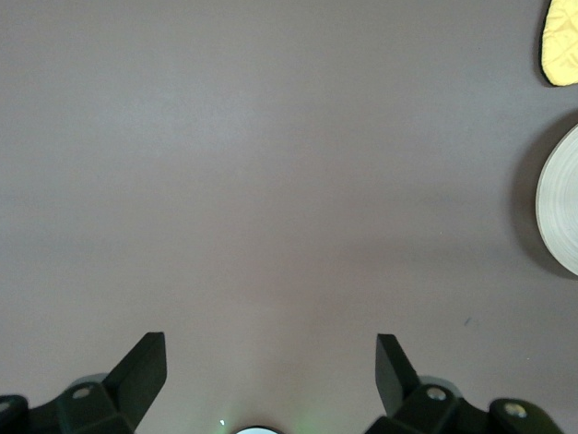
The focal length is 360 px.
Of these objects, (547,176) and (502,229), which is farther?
(502,229)

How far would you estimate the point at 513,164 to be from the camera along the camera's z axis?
0.598m

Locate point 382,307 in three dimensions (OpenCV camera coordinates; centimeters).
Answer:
(17.2, 16.6, 65.5)

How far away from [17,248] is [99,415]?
0.743 meters

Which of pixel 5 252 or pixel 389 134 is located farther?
pixel 5 252

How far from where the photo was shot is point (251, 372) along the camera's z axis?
69.4cm

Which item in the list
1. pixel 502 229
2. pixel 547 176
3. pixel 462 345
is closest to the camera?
pixel 547 176

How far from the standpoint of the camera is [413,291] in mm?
646

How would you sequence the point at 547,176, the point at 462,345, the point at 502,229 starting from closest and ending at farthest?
the point at 547,176 → the point at 502,229 → the point at 462,345

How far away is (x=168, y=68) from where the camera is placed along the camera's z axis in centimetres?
60.4

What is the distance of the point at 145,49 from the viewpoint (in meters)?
0.601

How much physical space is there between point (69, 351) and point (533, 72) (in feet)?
3.224

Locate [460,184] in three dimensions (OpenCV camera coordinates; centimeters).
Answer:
(29.5, -5.6, 60.9)

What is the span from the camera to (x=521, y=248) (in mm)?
622

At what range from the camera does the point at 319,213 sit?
0.631 meters

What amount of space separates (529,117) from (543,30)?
0.425 ft

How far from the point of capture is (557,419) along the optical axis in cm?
67.4

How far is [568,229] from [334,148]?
0.413 m

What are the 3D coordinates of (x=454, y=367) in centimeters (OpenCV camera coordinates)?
(31.4, 28.7, 66.8)

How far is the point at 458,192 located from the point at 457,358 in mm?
315

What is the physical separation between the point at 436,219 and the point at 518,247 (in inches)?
6.12

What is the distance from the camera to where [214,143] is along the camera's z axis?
62.0cm
